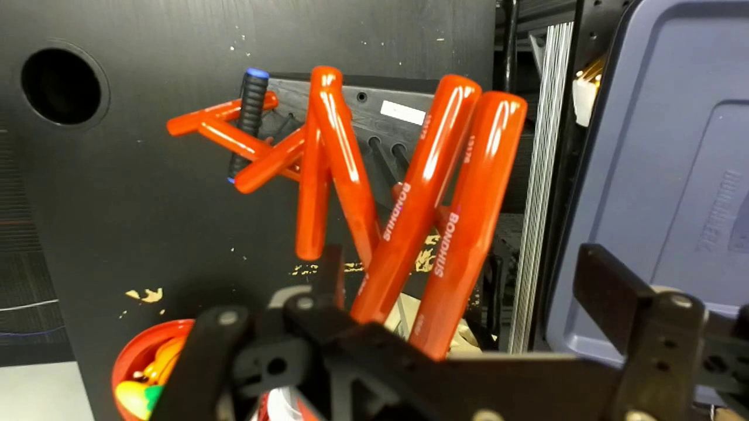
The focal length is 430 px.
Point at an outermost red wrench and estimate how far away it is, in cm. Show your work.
Location: (474, 221)
Edge pixels: (447, 219), (493, 232)
Apparent size = sqrt((493 - 447)^2 + (232 - 219)^2) = 48 px
Real size: about 1.9 cm
Distance from the camera = focal length * real size / apparent size = 430 * 1.9 / 48 = 17.0 cm
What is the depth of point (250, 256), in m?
0.50
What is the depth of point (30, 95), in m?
0.42
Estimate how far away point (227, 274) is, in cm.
50.3
